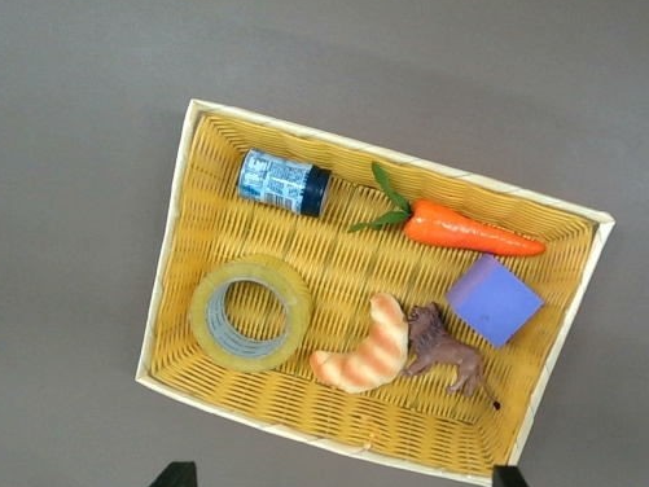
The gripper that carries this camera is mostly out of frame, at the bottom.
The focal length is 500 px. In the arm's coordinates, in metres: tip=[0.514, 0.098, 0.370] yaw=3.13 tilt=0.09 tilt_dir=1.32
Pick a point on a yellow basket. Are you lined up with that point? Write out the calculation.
Yellow basket: pixel (409, 425)
Where the gripper would land: (376, 281)
Offset right in the image ≈ 0.034 m
Offset up in the image ≈ -0.154 m
Image right, in the arm's axes = (cos(yaw), sin(yaw)) = (cos(3.13), sin(3.13)) = (-1.000, 0.012)
Image up, in the arm's axes = (-sin(yaw), cos(yaw)) = (-0.012, -1.000)
Move = offset right × image right + offset up × image up = 0.034 × (-1.000, 0.012) + (-0.154) × (-0.012, -1.000) = (-0.032, 0.154) m
Goal = tip + move = (0.514, 0.098) + (-0.032, 0.154) = (0.482, 0.252) m
Distance to move = √((-0.032)² + 0.154²) = 0.157 m
Lined up (within 0.02 m)? 0.157 ≥ 0.02, so no
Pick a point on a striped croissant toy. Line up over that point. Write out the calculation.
Striped croissant toy: pixel (358, 371)
Where the gripper would land: (376, 281)
Offset right in the image ≈ -0.019 m
Offset up in the image ≈ -0.087 m
Image right, in the arm's axes = (cos(yaw), sin(yaw)) = (cos(3.13), sin(3.13)) = (-1.000, 0.012)
Image up, in the arm's axes = (-sin(yaw), cos(yaw)) = (-0.012, -1.000)
Move = offset right × image right + offset up × image up = -0.019 × (-1.000, 0.012) + (-0.087) × (-0.012, -1.000) = (0.020, 0.087) m
Goal = tip + move = (0.514, 0.098) + (0.020, 0.087) = (0.534, 0.185) m
Distance to move = √(0.020² + 0.087²) = 0.089 m
Lined up to begin with (within 0.02 m)? 0.089 ≥ 0.02, so no
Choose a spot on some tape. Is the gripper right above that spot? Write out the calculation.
Tape: pixel (242, 354)
Where the gripper would land: (376, 281)
Offset right in the image ≈ -0.133 m
Offset up in the image ≈ -0.066 m
Image right, in the arm's axes = (cos(yaw), sin(yaw)) = (cos(3.13), sin(3.13)) = (-1.000, 0.012)
Image up, in the arm's axes = (-sin(yaw), cos(yaw)) = (-0.012, -1.000)
Move = offset right × image right + offset up × image up = -0.133 × (-1.000, 0.012) + (-0.066) × (-0.012, -1.000) = (0.134, 0.064) m
Goal = tip + move = (0.514, 0.098) + (0.134, 0.064) = (0.648, 0.162) m
Distance to move = √(0.134² + 0.064²) = 0.148 m
Lined up (within 0.02 m)? 0.148 ≥ 0.02, so no
